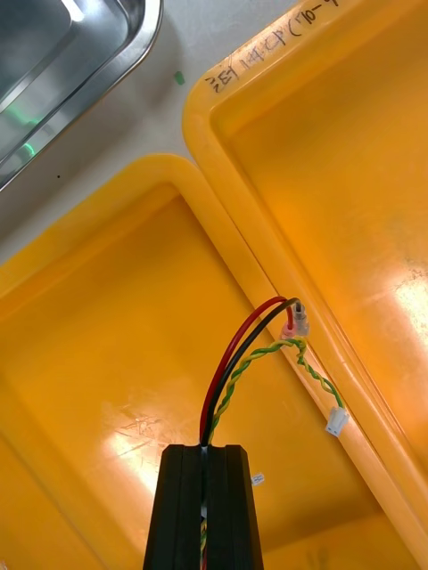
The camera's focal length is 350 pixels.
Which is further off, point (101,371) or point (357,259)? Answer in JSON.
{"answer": "point (101,371)"}
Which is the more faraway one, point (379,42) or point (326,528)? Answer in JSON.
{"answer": "point (326,528)"}
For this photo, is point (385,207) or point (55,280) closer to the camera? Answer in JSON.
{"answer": "point (385,207)"}
